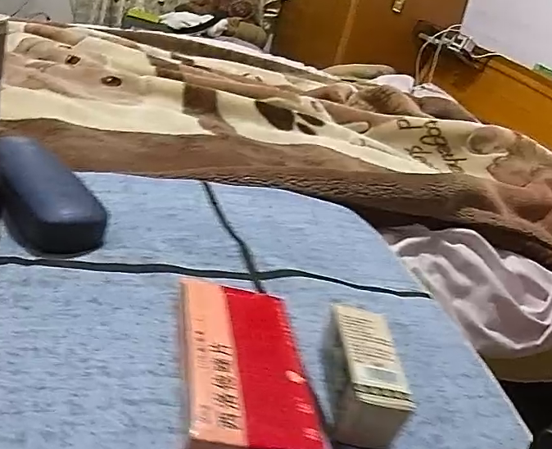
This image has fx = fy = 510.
What's the distance to the spot at pixel <323, 64> from the camera position? (in centimetres)
218.1cm from the camera.
Depth of the spot at pixel <275, 337> from the viewer? (in centimetres)
24.8cm from the camera.
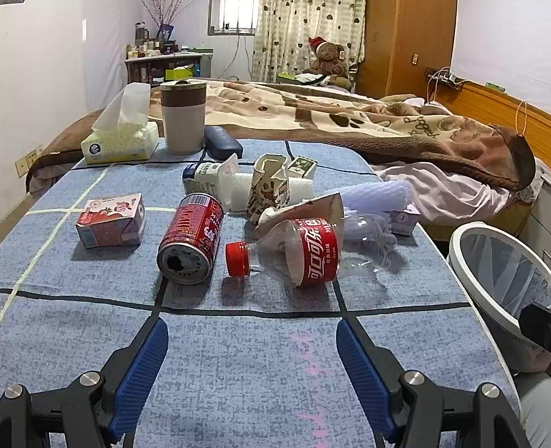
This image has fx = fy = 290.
What's the distance to the spot at pixel <124, 101> from the camera position? (in centimetres)
42.6cm from the camera.
Depth of the spot at pixel <198, 66> from the viewer? (in centimetres)
218.9cm from the camera.
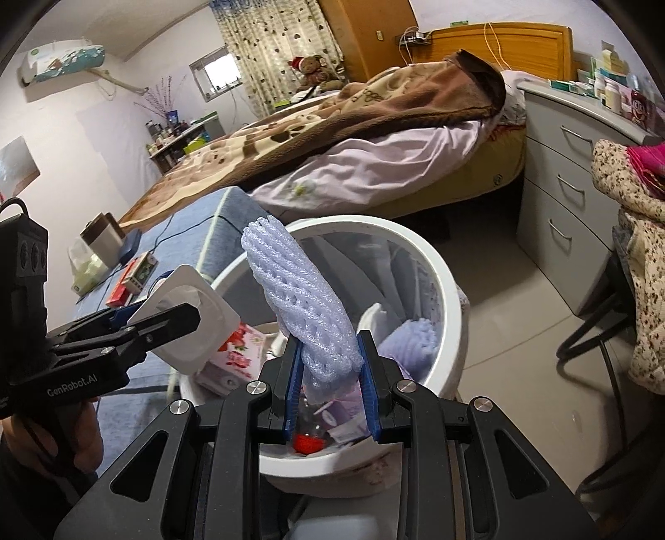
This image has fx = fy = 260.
What's the distance to the spot at pixel <382, 327> from the camera position? (in centimetres)
23.8cm from the camera.
Depth of the spot at pixel <514, 242> from the viewer? (in centimetres)
74.6cm from the camera.
